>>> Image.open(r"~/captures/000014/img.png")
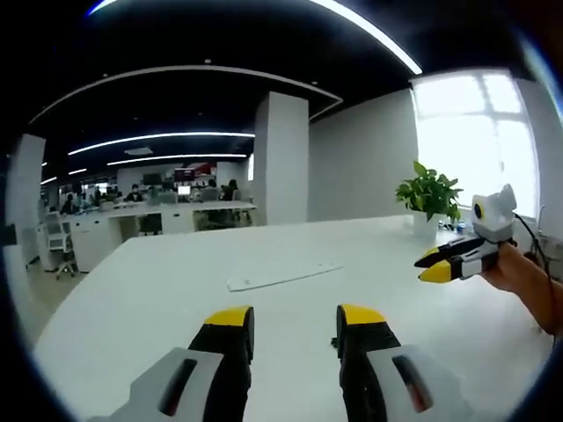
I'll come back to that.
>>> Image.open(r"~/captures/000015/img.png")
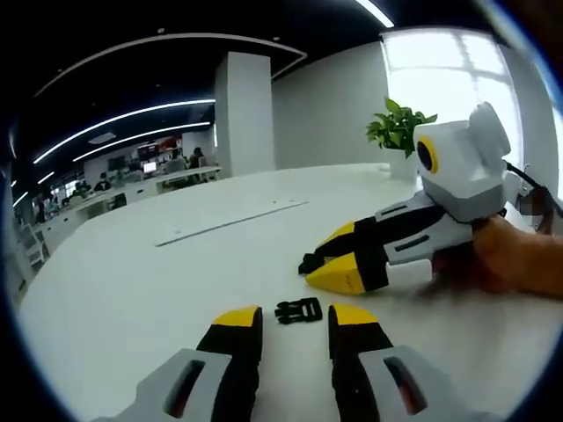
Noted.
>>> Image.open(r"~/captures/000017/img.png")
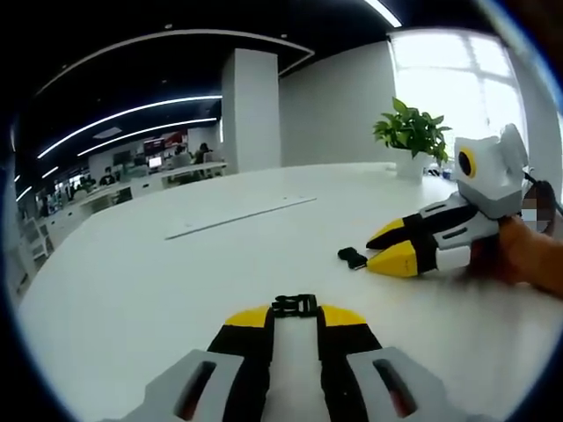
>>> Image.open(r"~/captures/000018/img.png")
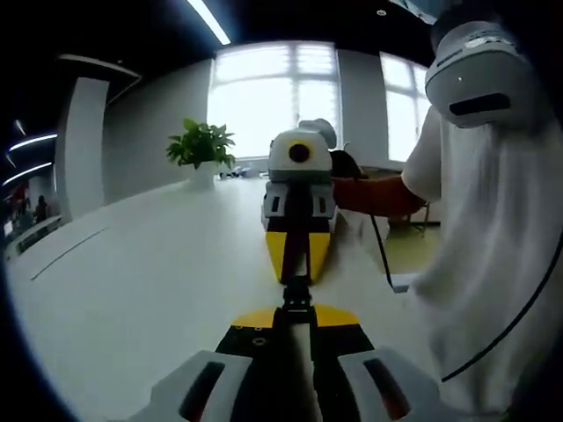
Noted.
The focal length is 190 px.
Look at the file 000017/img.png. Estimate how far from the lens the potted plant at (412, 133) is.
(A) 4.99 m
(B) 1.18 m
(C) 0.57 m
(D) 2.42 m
C
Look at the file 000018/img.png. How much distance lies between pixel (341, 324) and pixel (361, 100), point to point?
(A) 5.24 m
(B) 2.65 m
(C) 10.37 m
B
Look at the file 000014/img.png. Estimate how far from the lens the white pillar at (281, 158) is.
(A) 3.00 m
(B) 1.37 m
A
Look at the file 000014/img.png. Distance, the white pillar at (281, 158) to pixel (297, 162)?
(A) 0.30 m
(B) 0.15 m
A
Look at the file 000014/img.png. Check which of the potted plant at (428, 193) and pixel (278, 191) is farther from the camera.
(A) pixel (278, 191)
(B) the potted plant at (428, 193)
A
